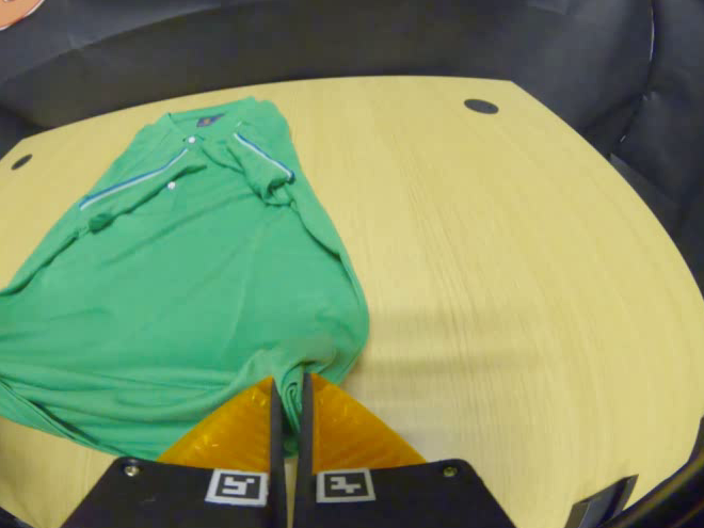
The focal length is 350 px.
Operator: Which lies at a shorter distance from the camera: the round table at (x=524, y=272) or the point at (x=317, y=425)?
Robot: The closer one is the point at (x=317, y=425).
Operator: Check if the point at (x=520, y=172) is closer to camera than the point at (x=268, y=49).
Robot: Yes.
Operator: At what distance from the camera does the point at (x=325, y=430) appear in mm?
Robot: That's 104 millimetres.
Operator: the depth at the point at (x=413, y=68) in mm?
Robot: Somewhere near 542 millimetres.
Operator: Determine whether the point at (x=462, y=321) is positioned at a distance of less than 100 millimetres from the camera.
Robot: No.
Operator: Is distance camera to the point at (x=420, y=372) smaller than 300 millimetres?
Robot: Yes.
